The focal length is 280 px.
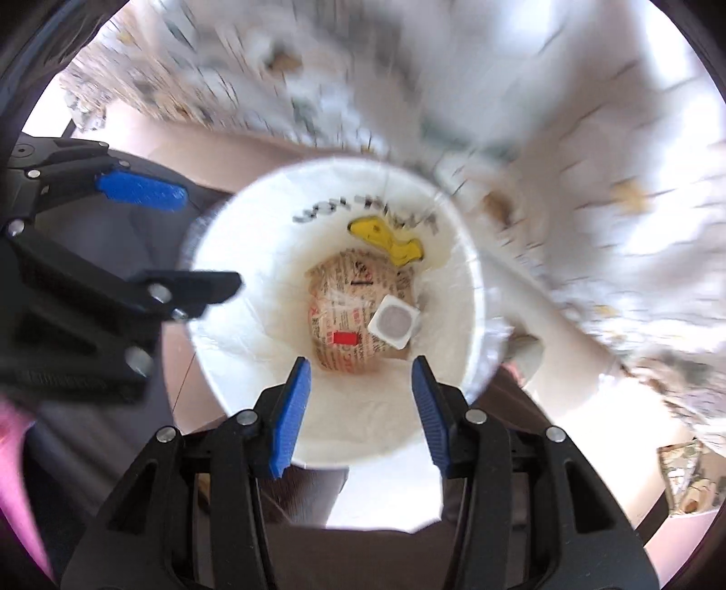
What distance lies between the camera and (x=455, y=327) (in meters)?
0.213

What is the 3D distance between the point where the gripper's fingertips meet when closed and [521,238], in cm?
12.8

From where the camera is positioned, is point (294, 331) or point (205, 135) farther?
point (205, 135)

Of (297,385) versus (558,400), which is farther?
(558,400)

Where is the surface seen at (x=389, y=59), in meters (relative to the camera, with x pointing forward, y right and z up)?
(0.076, 0.011, 0.089)

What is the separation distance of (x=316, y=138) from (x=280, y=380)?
24.9cm

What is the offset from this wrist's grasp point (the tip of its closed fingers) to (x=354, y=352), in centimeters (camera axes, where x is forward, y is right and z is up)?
(33.0, -1.0, -5.5)

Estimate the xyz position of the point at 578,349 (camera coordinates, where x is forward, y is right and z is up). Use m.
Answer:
(0.407, 0.420, -0.100)

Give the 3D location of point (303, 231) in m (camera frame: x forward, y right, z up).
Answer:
(0.324, -0.068, 0.080)

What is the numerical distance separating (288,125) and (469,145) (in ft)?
0.519

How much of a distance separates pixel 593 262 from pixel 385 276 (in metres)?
0.376

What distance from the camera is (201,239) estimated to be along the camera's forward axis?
8.61 inches

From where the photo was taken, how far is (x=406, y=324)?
1.320ft

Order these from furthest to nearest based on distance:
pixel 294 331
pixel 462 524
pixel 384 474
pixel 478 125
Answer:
pixel 384 474
pixel 294 331
pixel 478 125
pixel 462 524

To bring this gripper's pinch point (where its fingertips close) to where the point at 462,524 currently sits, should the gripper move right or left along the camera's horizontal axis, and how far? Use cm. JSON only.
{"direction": "right", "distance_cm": 2.2}

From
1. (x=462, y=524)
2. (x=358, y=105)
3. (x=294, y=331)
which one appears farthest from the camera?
(x=294, y=331)

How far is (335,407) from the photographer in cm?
29.8

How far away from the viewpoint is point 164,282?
8.1 cm

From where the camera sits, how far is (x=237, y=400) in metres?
0.225

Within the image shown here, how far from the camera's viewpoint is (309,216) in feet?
0.983

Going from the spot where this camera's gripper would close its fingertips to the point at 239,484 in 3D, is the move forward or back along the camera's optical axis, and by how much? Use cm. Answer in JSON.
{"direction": "back", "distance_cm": 7.9}

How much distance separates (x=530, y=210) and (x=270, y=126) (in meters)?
0.214

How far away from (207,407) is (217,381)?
0.605 meters

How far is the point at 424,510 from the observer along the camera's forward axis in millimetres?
570

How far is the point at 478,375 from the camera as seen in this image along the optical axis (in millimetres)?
174

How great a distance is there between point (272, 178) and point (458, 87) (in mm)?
181

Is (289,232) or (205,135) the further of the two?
(205,135)
